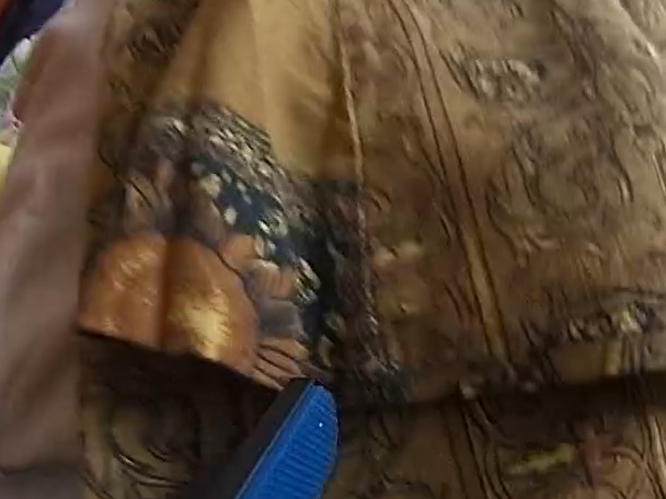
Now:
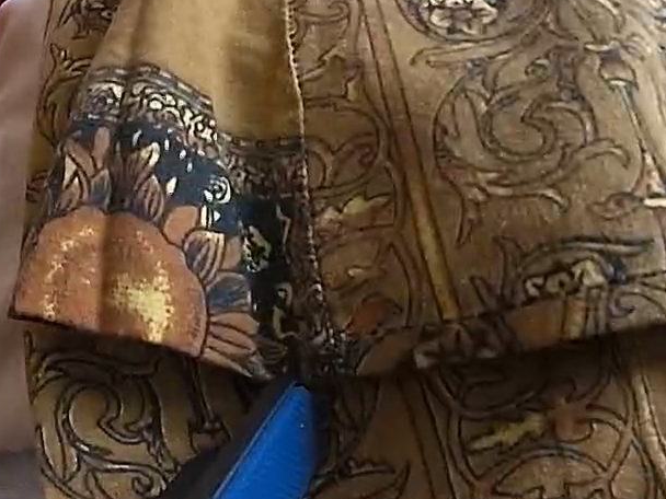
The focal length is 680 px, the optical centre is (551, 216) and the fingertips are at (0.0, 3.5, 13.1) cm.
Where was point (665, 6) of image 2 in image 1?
out of view
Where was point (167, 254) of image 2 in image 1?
[225, 279]
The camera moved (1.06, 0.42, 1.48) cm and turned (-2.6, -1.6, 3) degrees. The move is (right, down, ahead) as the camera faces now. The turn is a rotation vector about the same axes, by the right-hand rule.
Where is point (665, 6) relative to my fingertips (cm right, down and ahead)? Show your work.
In image 1: out of view, so can't triangulate
Estimated depth ≈ 15.0 cm
Right of the camera ≈ 2.6 cm
Down from the camera ≈ -4.9 cm
From the fingertips = (right, down, depth) − fingertips = (2.6, -4.9, 15.0) − (0.0, 3.5, 13.1) = (2.6, -8.4, 1.9) cm
Between the fingers? no
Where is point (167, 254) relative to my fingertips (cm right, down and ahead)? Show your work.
In image 1: (225, 279)
Lens distortion: too large to triangulate
Estimated depth ≈ 9.7 cm
Right of the camera ≈ -6.2 cm
Down from the camera ≈ 0.6 cm
From the fingertips = (right, down, depth) − fingertips = (-6.2, 0.6, 9.7) − (0.0, 3.5, 13.1) = (-6.2, -2.9, -3.4) cm
Between the fingers? no
